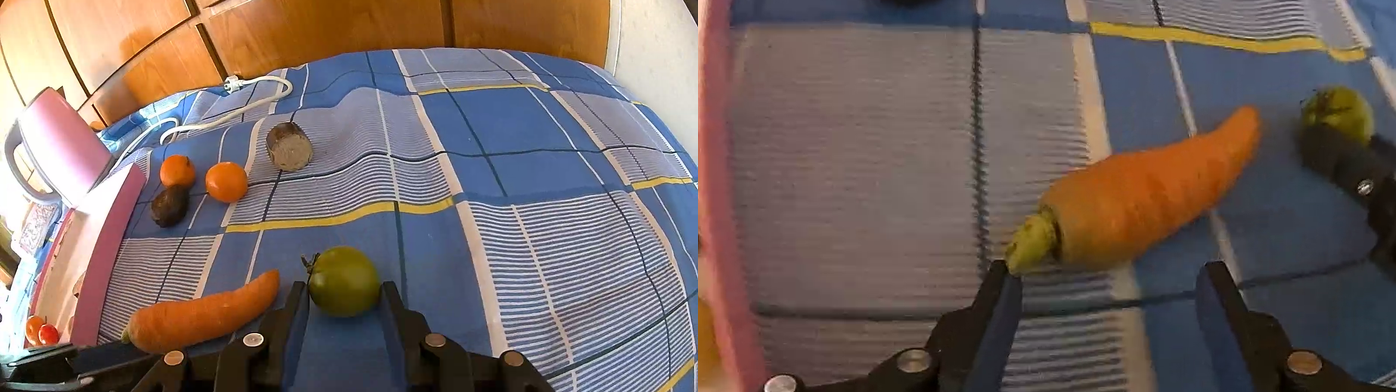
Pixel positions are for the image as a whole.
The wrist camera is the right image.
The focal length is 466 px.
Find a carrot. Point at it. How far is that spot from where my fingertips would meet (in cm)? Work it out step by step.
Where the fingertips would meet: pixel (1104, 270), depth ≈ 13.1 cm
Carrot: pixel (1149, 190), depth ≈ 12.7 cm
Forward = object depth − fingertip depth = 12.7 − 13.1 = -0.4 cm
Right of the fingertips ≈ 1.2 cm
Down from the fingertips ≈ -2.4 cm
Straight-line distance = √(forward² + right² + down²) = √((-0.4)² + 1.2² + (-2.4)²) = 2.7 cm
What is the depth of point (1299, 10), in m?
0.222
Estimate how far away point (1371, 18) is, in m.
0.257
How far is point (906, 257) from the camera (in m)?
0.122
